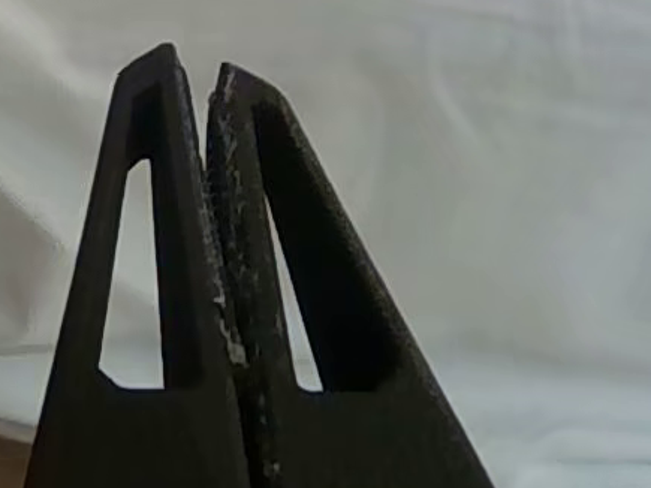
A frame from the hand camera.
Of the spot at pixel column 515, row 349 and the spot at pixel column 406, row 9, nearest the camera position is the spot at pixel column 406, row 9.
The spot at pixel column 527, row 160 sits 39cm from the camera.
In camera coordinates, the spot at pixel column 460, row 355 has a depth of 48cm.
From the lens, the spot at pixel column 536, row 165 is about 39cm away.
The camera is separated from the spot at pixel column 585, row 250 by 43cm.
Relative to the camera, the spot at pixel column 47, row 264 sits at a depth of 40cm.
